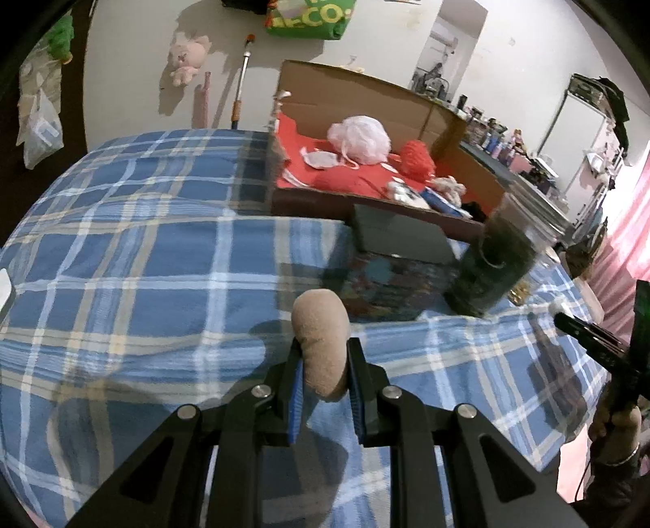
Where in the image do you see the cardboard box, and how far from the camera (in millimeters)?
(366, 98), 336 millimeters

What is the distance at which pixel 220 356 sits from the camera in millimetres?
114

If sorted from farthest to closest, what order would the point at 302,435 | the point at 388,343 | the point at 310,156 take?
the point at 310,156
the point at 388,343
the point at 302,435

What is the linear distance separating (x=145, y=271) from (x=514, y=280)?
28.0cm

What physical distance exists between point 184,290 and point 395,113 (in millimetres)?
439

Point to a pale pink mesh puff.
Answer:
[360,134]

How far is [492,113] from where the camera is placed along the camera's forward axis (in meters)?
1.039

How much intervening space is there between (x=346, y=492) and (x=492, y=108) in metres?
1.832

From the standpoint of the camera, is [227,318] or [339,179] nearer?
[227,318]

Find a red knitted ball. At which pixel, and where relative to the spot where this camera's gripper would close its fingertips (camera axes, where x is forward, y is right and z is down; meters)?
(417, 156), offset (0.222, 0.150, -0.240)

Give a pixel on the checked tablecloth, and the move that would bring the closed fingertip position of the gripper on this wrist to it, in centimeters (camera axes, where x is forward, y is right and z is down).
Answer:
(142, 264), offset (1.6, -13.3, -4.7)

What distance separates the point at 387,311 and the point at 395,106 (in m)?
0.393

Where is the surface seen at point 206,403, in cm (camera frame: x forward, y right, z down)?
(10.6, -6.0, 6.2)

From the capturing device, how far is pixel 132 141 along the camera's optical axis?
0.275 m

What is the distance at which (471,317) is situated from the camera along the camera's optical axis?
190 millimetres

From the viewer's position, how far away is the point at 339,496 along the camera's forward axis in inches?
3.60

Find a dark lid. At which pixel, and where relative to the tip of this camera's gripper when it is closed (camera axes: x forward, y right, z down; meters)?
(405, 235), offset (0.002, 0.045, -0.061)

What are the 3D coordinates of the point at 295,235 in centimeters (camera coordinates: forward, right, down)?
(19.8, -2.4, -3.7)

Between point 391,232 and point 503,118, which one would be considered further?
point 503,118

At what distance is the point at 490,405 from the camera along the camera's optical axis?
0.472ft

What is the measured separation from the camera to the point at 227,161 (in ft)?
0.869

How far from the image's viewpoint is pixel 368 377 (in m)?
0.087
